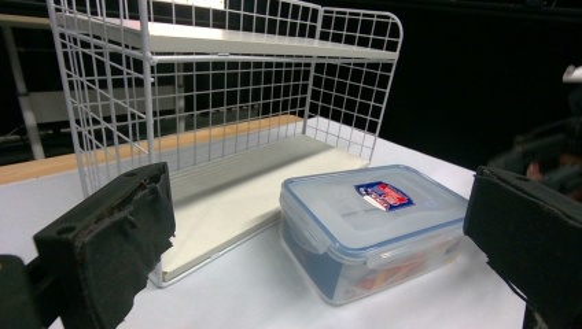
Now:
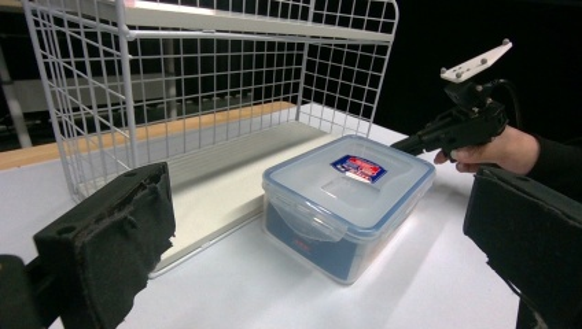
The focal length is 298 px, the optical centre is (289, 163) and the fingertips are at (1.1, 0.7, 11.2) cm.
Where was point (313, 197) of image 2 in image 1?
[316, 210]
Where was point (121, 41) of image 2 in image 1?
[145, 66]
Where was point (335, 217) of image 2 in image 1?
[325, 231]
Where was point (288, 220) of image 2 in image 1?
[292, 228]
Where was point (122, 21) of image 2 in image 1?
[147, 48]
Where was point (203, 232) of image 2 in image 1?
[213, 243]
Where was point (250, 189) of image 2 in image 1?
[258, 202]
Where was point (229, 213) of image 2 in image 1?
[238, 224]
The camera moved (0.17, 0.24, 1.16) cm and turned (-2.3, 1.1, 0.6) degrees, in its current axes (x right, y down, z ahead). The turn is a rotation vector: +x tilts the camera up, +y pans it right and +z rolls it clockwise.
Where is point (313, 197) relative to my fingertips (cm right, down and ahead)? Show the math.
Same point in image 1: (316, 210)
Lens distortion: small
Without the rotation = (316, 210) rotated by (2.3, -1.1, -0.6) degrees = (311, 197)
Disparity in x = 311 - 313 = -2 px, too small to triangulate
Depth by eye ~ 26.0 cm
Right of the camera = (x - centre x) * depth / focal length = (313 - 289) * 26.0 / 298 = 2.1 cm
Down from the camera = (y - centre y) * depth / focal length = (197 - 163) * 26.0 / 298 = 3.0 cm
From the fingertips = (right, down, depth) - fingertips = (2.1, 3.0, 26.0) - (1.1, 0.7, 11.2) = (1.0, 2.3, 14.8) cm
Between the fingers? no
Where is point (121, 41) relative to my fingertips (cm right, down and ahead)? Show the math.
Same point in image 1: (145, 66)
Lens distortion: small
Without the rotation = (145, 66) rotated by (2.3, -1.1, -0.6) degrees = (135, 53)
Disparity in x = 135 - 121 = 14 px
Pixels from centre = 135 - 289 = -154 px
Depth = (focal length * move right - pixels from centre * move ahead) / disparity = (298 * 0.17 - (-154) * 1.16) / 14 = (50.66 - (-178.64)) / 14 = 229.3 / 14 = 16.4 cm
Right of the camera = (x - centre x) * depth / focal length = (121 - 289) * 16.4 / 298 = -9.2 cm
Down from the camera = (y - centre y) * depth / focal length = (41 - 163) * 16.4 / 298 = -6.7 cm
From the fingertips = (right, down, depth) - fingertips = (-9.2, -6.7, 16.4) - (1.1, 0.7, 11.2) = (-10.3, -7.4, 5.2) cm
Between the fingers? no
